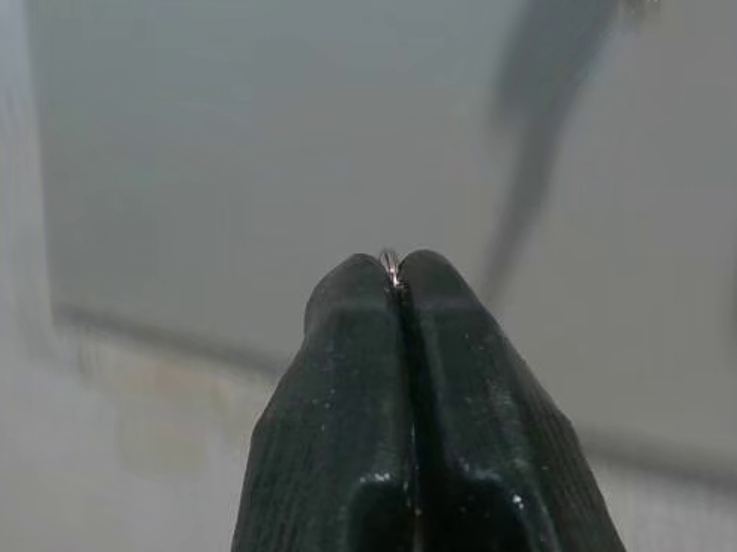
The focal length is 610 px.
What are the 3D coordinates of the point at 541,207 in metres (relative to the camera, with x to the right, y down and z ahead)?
(0.035, -0.014, 0.125)

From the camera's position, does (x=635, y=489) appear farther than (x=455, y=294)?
Yes

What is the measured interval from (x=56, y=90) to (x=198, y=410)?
0.331 ft

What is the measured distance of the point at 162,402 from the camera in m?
0.184

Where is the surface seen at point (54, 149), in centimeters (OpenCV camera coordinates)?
(-9.2, -3.7, 17.3)

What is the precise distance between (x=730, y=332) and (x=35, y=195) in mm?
186

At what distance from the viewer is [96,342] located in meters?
0.188

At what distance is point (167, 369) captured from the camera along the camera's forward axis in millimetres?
180

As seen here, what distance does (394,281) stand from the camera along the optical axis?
8.7cm

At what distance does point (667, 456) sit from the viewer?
0.428 feet

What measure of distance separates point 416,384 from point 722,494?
0.316 feet

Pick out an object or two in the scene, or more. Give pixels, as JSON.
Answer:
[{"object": "key ring", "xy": [389, 260]}]

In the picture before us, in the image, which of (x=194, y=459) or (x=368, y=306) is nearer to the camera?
(x=368, y=306)

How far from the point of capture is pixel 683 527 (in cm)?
13.4

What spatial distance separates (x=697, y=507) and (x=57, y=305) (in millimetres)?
183

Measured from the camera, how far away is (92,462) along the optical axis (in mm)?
204

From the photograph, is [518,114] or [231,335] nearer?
[518,114]

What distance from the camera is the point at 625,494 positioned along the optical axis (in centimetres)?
13.7
